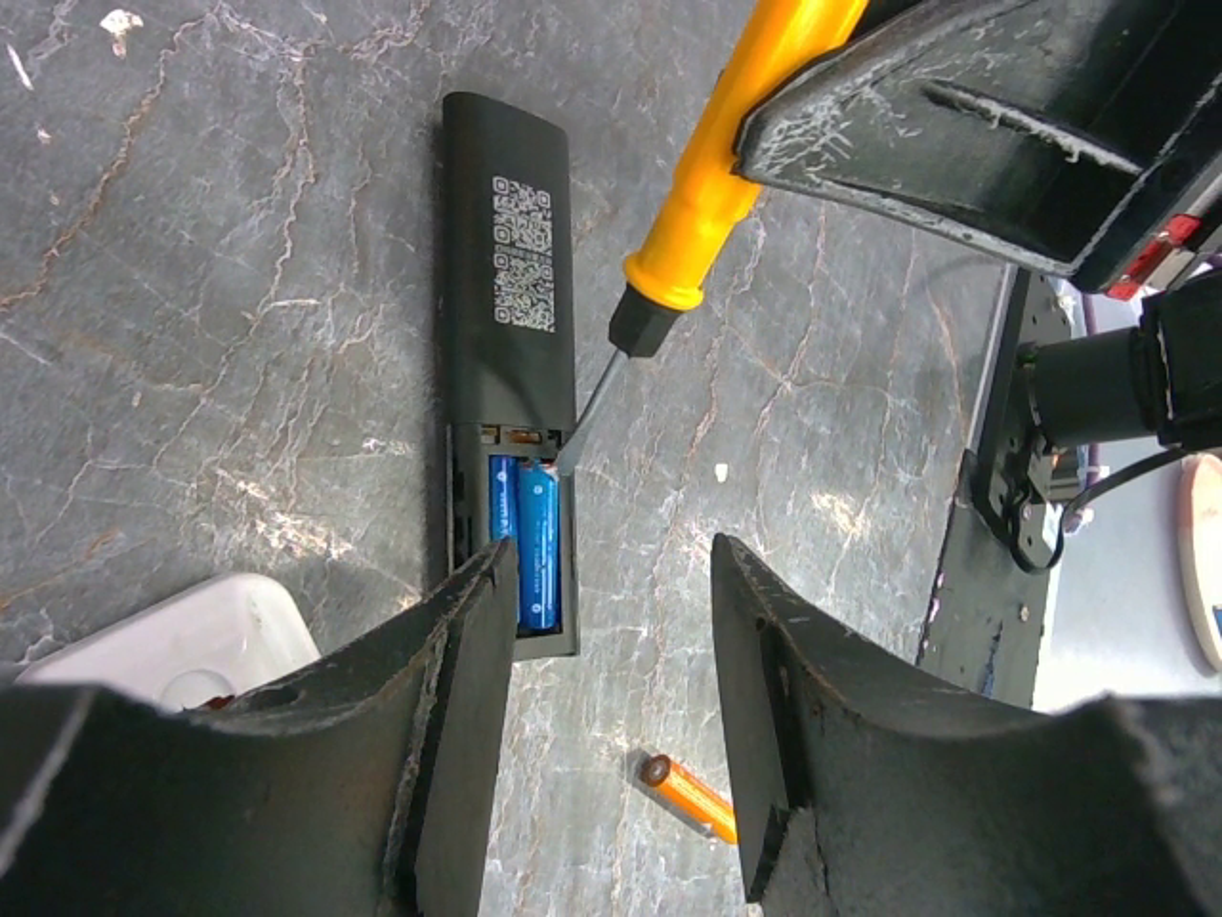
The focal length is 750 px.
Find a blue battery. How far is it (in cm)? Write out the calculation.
Location: (537, 482)
Edge pixels: (538, 465), (538, 629)
Size in the image = 629 - 465 = 164 px
Physical size ≈ 4.2 cm
Distance from the camera = focal length × physical size / size in the image = 750 × 4.2 / 164 = 19.2 cm
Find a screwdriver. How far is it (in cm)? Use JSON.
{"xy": [787, 33], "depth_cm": 12.8}
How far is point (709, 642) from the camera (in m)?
0.250
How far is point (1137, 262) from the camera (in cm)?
15.3
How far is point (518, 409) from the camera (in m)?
0.194
